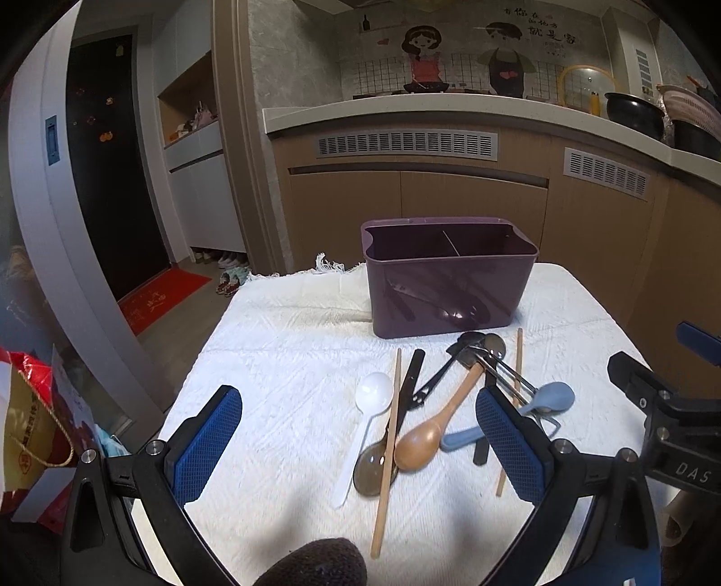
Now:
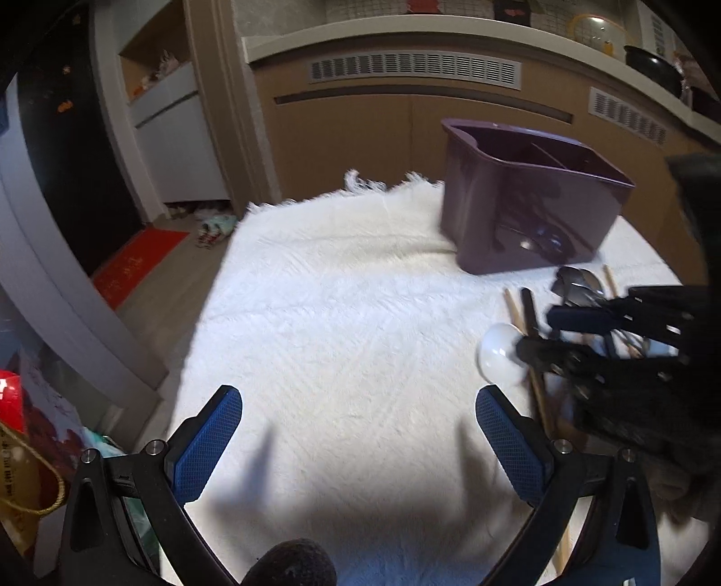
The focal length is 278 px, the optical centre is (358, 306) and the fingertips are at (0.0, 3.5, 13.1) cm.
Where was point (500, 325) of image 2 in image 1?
[377, 374]
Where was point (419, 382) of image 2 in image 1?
[314, 403]
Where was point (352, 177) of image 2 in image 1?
[320, 259]
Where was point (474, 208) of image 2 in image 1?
[371, 292]
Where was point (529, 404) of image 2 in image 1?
[383, 428]
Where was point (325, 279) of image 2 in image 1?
[281, 334]
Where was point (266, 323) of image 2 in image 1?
[238, 358]
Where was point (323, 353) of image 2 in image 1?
[265, 380]
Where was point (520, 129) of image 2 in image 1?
[436, 219]
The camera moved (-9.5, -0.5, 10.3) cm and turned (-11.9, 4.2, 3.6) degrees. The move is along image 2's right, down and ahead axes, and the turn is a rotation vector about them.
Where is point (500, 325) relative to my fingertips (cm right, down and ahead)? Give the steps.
Same point in image 1: (377, 374)
Lens distortion: too large to triangulate
Depth by eye ≈ 18.5 cm
Right of the camera ≈ 10.4 cm
Down from the camera ≈ 1.4 cm
From the fingertips = (right, down, depth) - fingertips = (10.4, 1.4, 18.5) - (0.0, 3.5, 13.1) = (10.4, -2.1, 5.4) cm
Would the fingertips close on that exact spot? no
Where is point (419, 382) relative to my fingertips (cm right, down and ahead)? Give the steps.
Same point in image 1: (314, 403)
Lens distortion: small
With the camera's turn undone = (314, 403) rotated by (11.9, -4.2, -3.6) degrees = (300, 346)
Parallax in x = 300 - 419 = -119 px
Pixels from centre = 300 - 358 = -58 px
Depth = (focal length * move right - pixels from centre * move ahead) / parallax = (278 * (-9.5) - (-58) * 10.3) / (-119) = (-2641 - (-597.4)) / (-119) = -2043.6 / (-119) = 17.2 cm
Right of the camera ≈ 3.9 cm
Down from the camera ≈ 4.8 cm
From the fingertips = (right, down, depth) - fingertips = (3.9, 4.8, 17.2) - (0.0, 3.5, 13.1) = (3.9, 1.3, 4.1) cm
Would the fingertips close on that exact spot? no
